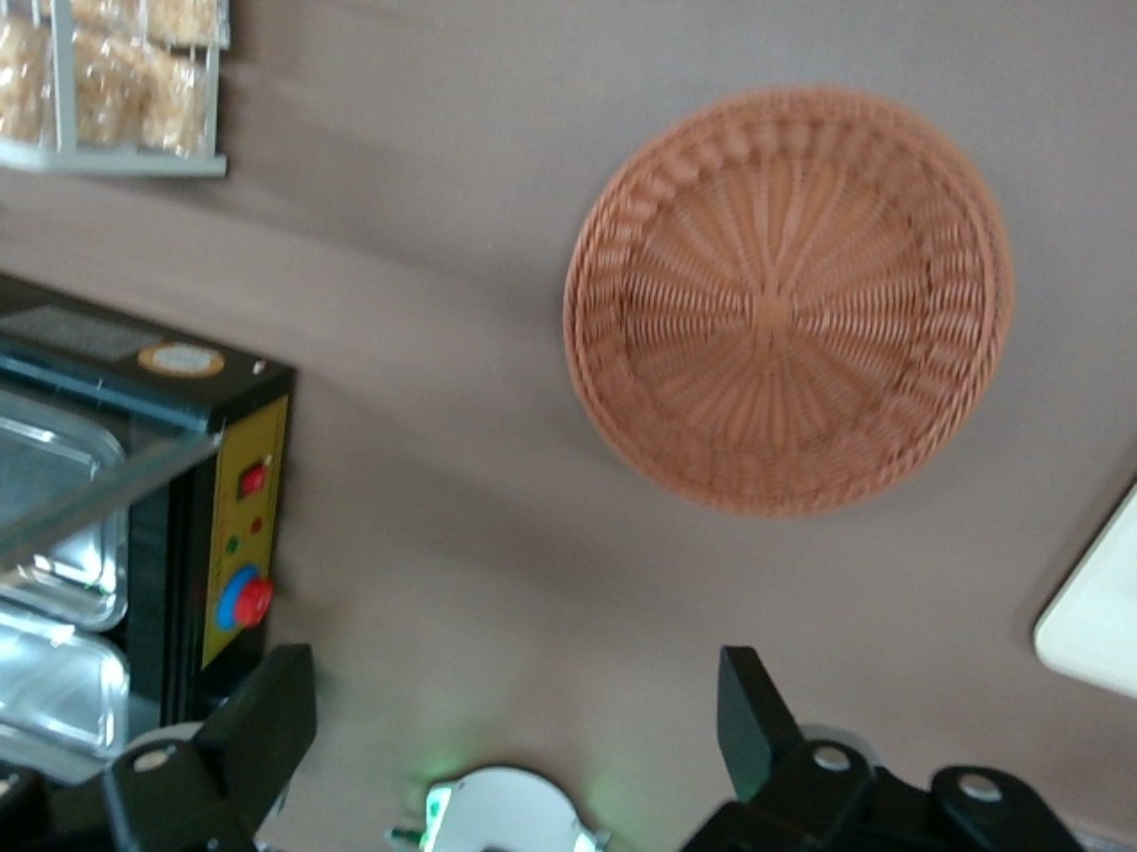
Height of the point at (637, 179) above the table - 0.055m
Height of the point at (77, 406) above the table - 0.124m
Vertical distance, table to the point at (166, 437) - 0.132m
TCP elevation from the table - 0.406m
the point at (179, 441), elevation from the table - 0.141m
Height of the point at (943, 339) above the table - 0.030m
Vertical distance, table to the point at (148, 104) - 0.041m
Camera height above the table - 0.537m
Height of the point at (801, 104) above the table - 0.060m
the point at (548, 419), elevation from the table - 0.000m
